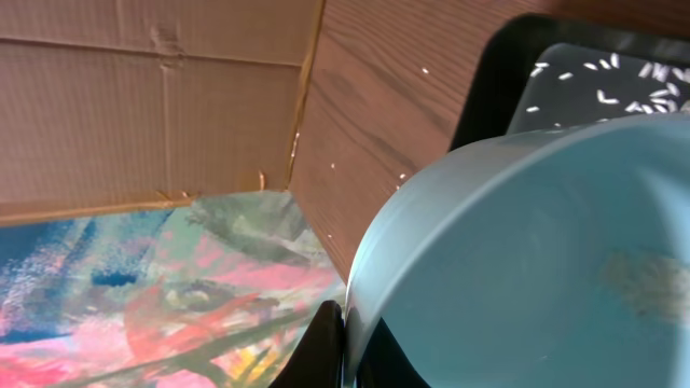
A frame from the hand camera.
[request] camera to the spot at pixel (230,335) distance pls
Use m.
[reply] It's 0.830 m away.
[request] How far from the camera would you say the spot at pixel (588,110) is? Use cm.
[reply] Roughly 19.5 cm.
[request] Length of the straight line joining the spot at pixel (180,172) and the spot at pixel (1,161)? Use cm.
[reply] Around 18.2 cm, point to point.
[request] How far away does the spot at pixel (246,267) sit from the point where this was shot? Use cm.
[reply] Approximately 70.1 cm.
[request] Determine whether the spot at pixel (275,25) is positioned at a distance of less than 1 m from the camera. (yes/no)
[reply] yes
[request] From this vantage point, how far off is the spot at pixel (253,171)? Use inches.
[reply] 21.6 in or so.
